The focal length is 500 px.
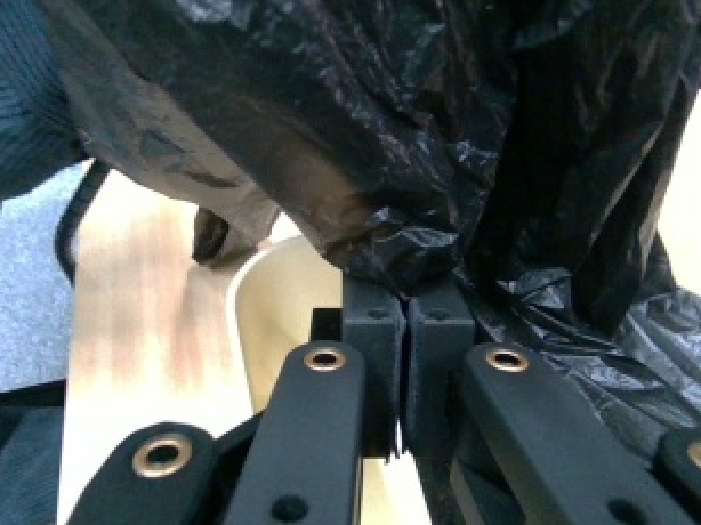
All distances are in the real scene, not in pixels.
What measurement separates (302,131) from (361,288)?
0.03 metres

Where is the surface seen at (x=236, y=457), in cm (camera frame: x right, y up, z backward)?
(-1.5, -2.6, -6.4)

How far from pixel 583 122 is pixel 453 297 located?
3.7cm

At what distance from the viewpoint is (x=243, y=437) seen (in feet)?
0.22

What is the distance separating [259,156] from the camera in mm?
80

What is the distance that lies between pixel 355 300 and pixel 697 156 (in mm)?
464

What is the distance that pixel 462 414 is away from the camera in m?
0.08

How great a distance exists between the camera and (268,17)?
0.06m

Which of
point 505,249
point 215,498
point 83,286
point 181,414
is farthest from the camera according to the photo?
point 83,286

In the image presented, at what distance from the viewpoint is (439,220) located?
88mm

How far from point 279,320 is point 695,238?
1.096 feet

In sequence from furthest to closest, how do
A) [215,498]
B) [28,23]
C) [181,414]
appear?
[181,414] → [28,23] → [215,498]

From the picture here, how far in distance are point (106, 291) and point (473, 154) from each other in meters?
0.32

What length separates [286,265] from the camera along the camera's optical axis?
6.58 inches

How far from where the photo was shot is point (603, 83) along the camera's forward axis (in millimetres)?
80

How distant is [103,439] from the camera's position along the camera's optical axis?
0.27m

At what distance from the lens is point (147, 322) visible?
0.32m

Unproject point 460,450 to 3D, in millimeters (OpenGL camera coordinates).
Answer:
(17, -29, -76)

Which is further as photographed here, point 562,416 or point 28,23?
point 28,23

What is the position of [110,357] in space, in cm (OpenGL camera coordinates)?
(-14.9, -5.9, -30.3)

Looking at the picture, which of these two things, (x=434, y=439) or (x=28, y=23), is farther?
(x=28, y=23)

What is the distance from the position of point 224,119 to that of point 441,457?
0.07m

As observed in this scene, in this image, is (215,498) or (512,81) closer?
(215,498)
